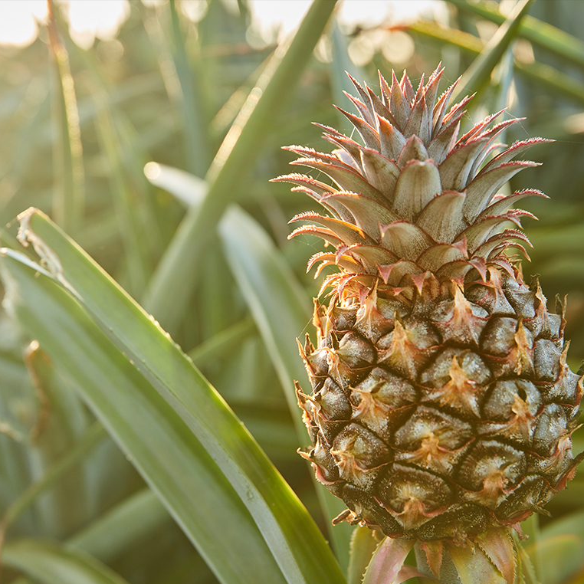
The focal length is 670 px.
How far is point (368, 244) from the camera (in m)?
0.27
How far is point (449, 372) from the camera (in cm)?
24.7
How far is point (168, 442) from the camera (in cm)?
33.7
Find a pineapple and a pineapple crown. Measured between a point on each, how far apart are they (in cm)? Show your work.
Pineapple: at (431, 326), depth ~ 25.7 cm
Pineapple crown: at (415, 194), depth ~ 25.8 cm
Gap across the image ~ 5.1 cm
Depth gap = 25.8 - 25.7 = 0.1 cm
Distance = sqrt(gap across the image**2 + depth gap**2) = sqrt(5.1**2 + 0.1**2) = 5.1 cm
